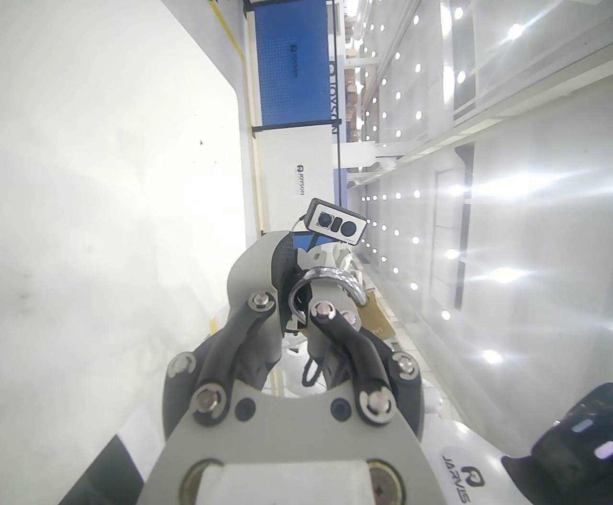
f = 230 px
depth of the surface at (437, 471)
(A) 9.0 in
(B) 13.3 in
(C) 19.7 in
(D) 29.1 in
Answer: B
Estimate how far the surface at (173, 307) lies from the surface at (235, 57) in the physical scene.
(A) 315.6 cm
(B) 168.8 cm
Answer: A
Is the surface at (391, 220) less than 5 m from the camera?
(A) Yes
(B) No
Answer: B
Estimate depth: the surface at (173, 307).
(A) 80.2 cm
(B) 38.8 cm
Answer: B
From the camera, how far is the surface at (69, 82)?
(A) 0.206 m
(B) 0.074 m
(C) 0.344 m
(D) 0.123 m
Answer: A
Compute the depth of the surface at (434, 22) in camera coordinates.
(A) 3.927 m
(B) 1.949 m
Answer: A
